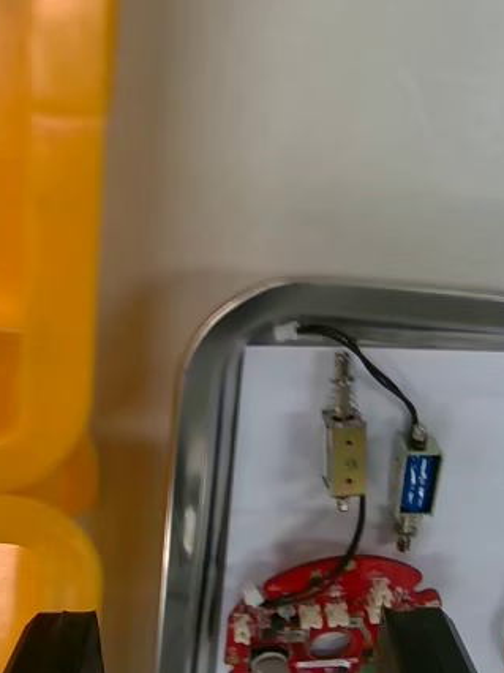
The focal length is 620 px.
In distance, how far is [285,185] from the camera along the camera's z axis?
0.678 ft

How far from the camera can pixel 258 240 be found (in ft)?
0.694

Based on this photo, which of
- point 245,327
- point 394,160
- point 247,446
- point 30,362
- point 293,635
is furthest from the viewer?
point 293,635

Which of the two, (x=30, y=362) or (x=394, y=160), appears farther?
(x=394, y=160)

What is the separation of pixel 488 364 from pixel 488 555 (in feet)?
0.300

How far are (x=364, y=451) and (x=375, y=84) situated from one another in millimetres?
125

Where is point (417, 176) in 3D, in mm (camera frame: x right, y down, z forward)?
(57, -55, 213)

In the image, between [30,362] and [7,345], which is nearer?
[30,362]

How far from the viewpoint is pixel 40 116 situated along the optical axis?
127 millimetres

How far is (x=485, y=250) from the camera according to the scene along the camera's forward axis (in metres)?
0.225

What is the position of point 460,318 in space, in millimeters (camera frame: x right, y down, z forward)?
(66, -6, 198)

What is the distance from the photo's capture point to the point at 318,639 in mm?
265

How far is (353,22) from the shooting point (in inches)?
7.62

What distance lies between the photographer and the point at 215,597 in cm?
25.3

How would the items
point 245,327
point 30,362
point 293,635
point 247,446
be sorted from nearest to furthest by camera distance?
1. point 30,362
2. point 245,327
3. point 247,446
4. point 293,635

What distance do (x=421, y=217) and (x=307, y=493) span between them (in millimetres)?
114

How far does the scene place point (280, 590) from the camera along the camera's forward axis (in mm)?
242

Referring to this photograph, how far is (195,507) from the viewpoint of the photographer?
210mm

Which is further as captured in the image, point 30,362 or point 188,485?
point 188,485

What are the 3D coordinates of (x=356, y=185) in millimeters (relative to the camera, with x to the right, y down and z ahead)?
(35, -51, 210)

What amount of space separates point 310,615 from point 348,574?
0.076 feet

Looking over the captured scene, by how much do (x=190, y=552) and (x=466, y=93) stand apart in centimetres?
18.2

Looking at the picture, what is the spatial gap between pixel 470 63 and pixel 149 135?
10.7 centimetres
